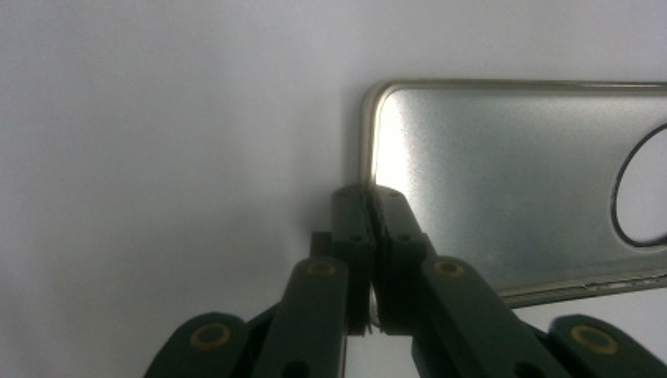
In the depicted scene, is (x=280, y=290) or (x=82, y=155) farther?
(x=280, y=290)

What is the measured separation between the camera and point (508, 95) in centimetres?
10.6

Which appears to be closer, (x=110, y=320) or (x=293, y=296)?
(x=293, y=296)

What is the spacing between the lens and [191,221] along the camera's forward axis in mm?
104

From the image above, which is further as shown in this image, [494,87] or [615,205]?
[615,205]

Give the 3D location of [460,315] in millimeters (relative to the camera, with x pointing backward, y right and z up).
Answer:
(-56, 21, -21)

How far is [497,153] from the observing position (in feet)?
0.326

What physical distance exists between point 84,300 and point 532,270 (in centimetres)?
14.8

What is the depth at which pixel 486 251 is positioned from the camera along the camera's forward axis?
0.111m

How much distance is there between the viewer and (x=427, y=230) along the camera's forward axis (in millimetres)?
100

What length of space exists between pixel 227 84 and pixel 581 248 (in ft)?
0.436

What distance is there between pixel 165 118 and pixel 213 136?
0.044 feet

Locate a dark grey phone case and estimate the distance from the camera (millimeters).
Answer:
(510, 172), 102 millimeters

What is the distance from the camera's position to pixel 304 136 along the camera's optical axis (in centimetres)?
10.5

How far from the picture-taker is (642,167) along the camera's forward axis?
133 mm

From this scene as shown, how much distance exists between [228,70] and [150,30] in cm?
2.2

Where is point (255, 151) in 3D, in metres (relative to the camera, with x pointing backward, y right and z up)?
(-0.103, -0.023, 0.011)

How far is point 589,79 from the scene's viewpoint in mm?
119
